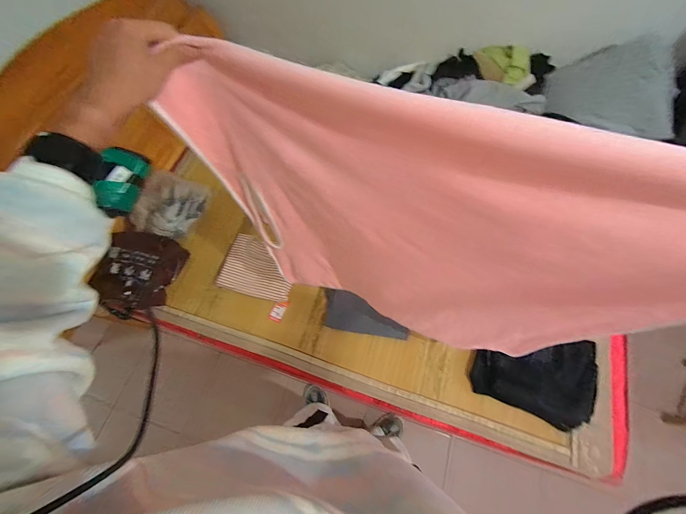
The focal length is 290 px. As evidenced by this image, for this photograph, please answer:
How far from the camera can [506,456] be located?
0.902m

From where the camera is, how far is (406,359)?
102.4 cm

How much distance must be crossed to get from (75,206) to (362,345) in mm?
917

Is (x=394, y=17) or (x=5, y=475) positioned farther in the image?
(x=394, y=17)

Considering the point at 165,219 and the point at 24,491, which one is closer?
the point at 24,491

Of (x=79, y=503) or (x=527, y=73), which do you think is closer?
(x=79, y=503)

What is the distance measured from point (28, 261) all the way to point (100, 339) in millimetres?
1633

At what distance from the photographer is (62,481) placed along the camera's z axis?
0.660 ft

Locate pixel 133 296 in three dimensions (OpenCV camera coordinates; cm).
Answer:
(-78.4, 14.8, 109.1)

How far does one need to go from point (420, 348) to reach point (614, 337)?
65.8 centimetres

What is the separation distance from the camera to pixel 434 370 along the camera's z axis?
39.43 inches

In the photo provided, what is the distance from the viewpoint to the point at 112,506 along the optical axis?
0.760 ft

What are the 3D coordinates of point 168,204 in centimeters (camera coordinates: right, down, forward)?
(-72.7, -21.5, 121.5)

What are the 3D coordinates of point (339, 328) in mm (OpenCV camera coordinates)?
(-13, 261, 1069)

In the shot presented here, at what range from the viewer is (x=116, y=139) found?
112.8 centimetres

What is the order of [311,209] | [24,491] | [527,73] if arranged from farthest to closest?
[527,73]
[311,209]
[24,491]

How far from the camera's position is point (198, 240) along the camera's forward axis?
123.6 centimetres

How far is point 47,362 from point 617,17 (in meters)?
1.948

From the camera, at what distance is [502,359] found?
0.976 metres

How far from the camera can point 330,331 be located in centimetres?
106.6

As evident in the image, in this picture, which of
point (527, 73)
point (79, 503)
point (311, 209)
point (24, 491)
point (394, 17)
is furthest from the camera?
point (394, 17)

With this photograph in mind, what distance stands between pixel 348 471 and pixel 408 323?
54.1 cm

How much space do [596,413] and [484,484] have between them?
480 millimetres
